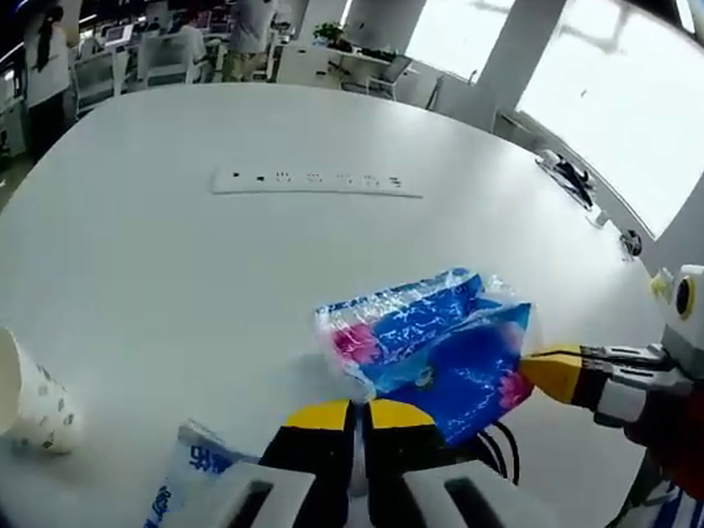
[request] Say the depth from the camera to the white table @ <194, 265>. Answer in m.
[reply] 0.216
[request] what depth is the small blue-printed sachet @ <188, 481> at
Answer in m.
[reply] 0.100
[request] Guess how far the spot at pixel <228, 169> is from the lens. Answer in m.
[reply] 0.322
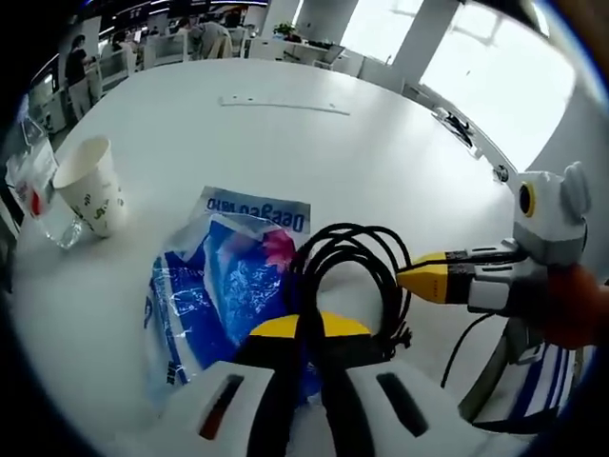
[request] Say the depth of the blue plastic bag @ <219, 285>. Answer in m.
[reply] 0.111
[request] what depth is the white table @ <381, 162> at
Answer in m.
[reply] 0.320
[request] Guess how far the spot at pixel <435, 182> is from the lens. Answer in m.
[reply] 0.357
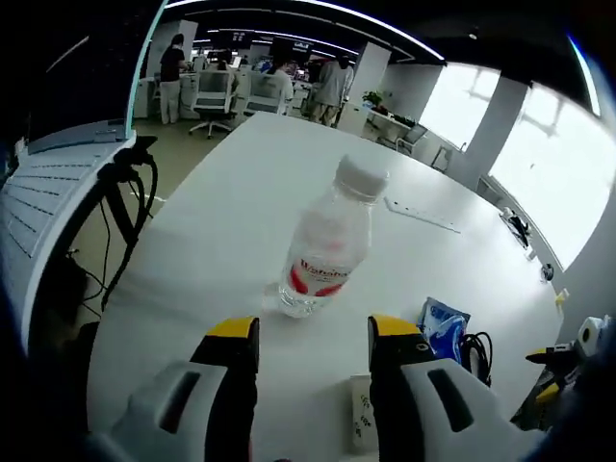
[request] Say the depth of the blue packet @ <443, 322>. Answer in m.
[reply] 0.205
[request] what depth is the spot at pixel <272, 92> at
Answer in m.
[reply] 2.004
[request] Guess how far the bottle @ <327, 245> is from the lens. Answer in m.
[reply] 0.132
